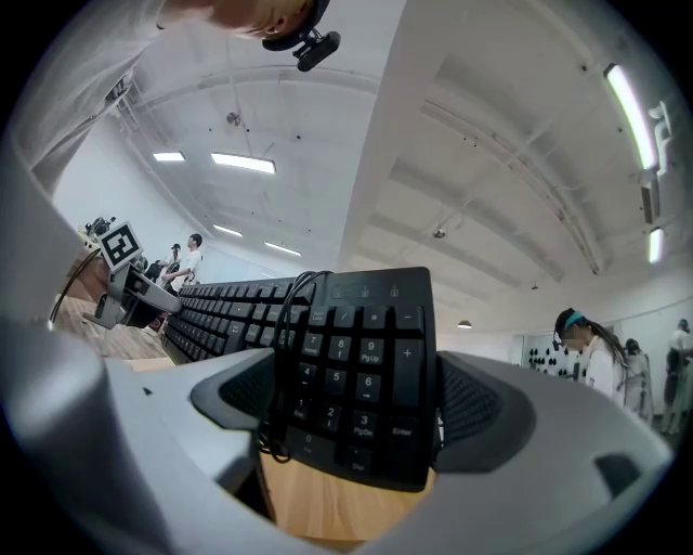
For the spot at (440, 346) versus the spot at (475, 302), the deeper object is the spot at (440, 346).
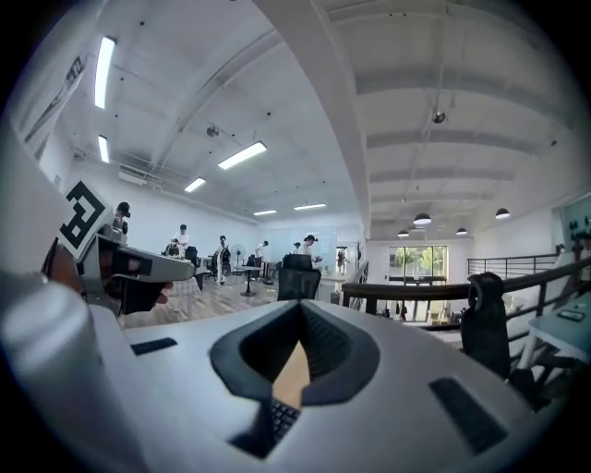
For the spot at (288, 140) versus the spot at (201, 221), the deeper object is the spot at (201, 221).
